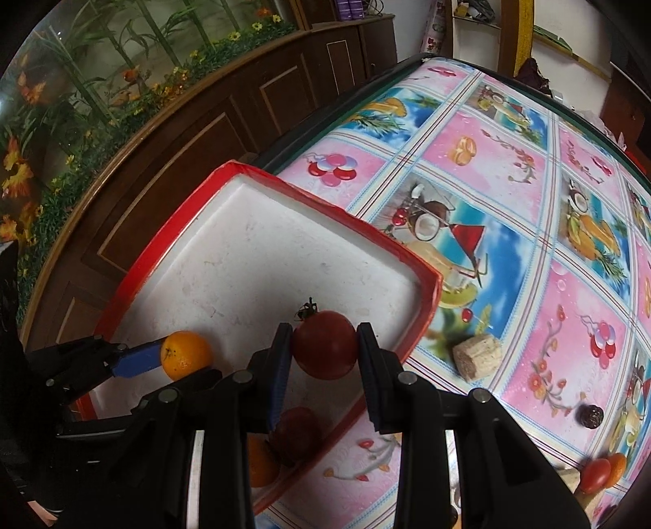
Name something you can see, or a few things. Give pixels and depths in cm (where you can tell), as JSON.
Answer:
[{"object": "orange fruit", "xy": [617, 468]}, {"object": "red tomato", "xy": [324, 344], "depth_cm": 10.4}, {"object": "beige chunk", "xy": [477, 357], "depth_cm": 11.0}]

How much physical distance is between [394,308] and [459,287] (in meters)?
0.048

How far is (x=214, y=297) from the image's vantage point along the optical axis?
0.175 metres

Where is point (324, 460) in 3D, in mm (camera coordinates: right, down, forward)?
(1, 118, 121)

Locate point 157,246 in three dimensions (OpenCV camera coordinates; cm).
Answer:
(-14.2, -1.9, 18.1)

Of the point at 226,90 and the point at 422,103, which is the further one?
the point at 226,90

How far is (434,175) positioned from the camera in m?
0.190

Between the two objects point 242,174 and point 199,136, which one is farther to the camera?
point 199,136

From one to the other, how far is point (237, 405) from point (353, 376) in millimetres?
88

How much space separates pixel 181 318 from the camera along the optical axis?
0.570ft

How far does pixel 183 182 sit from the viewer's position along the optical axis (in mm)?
741

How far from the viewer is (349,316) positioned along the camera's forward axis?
15.4 centimetres

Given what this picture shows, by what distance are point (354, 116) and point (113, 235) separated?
2.614ft

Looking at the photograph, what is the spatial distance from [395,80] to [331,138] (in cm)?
18.0

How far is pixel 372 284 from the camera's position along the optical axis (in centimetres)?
16.1

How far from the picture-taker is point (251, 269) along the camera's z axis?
0.588 feet

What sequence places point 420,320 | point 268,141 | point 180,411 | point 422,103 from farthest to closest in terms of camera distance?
point 268,141
point 422,103
point 420,320
point 180,411

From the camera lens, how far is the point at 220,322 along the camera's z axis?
16.6 cm
